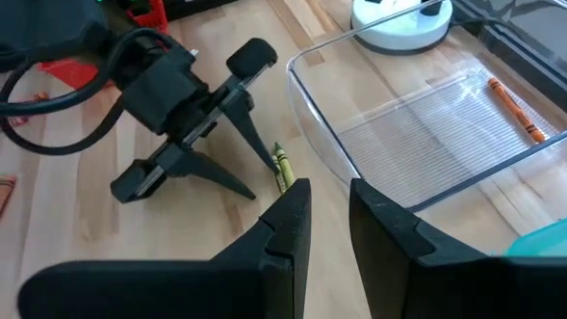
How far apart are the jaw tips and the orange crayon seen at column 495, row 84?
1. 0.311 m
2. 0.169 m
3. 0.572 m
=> 1
